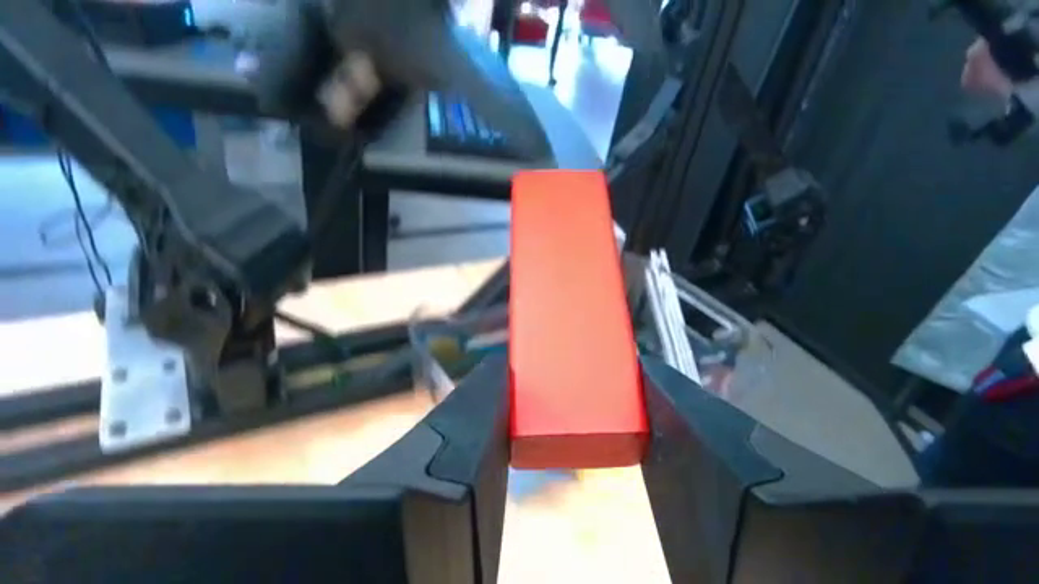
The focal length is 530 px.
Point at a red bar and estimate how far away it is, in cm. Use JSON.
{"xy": [575, 382], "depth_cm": 9.7}
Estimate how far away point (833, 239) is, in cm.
201.4
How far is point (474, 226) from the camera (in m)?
2.71
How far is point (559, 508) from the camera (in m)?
0.38
